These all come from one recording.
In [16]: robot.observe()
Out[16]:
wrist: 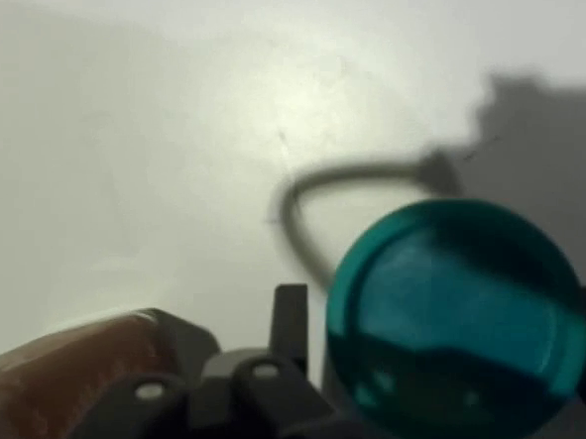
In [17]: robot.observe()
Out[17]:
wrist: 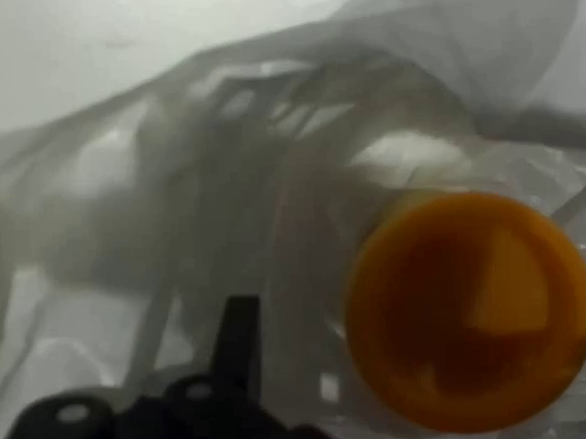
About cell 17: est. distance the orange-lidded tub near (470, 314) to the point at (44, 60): 12.8 cm
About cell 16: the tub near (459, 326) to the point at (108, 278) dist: 11.4 cm
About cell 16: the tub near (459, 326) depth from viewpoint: 14.2 cm
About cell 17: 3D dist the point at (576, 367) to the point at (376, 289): 4.4 cm
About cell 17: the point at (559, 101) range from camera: 11.5 cm
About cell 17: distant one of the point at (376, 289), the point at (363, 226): The point at (363, 226)
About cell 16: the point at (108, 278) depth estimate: 21.6 cm
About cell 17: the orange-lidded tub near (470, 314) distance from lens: 14.7 cm
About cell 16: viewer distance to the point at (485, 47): 18.5 cm
